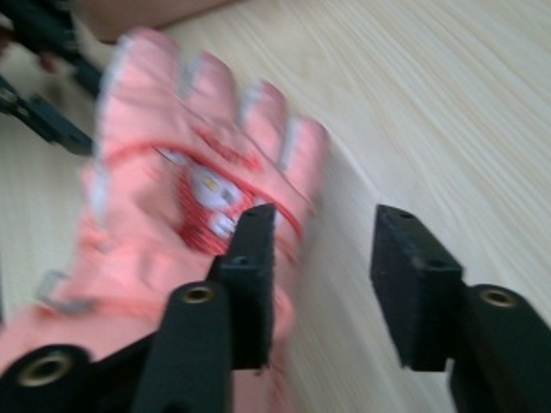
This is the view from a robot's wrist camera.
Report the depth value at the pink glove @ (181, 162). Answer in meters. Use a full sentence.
From the lens, the pink glove @ (181, 162) is about 0.189m away.

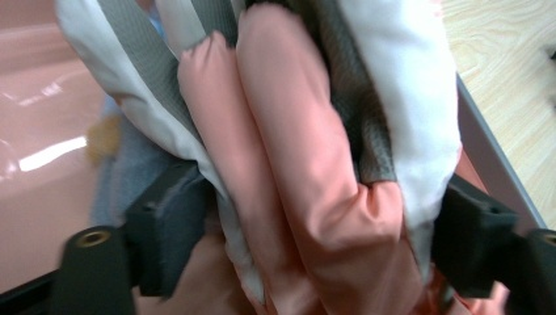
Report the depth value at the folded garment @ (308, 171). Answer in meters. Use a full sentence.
From the lens, the folded garment @ (308, 171) is about 0.067m away.

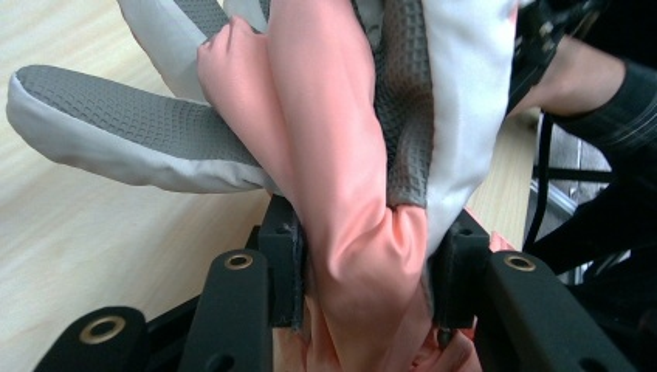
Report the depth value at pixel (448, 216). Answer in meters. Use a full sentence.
From the lens, pixel (448, 216) is about 0.080m away.

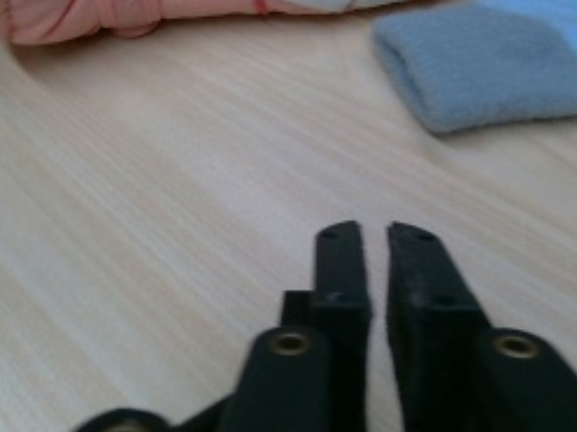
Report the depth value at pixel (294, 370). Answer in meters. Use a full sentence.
From the lens, pixel (294, 370) is about 0.064m away.

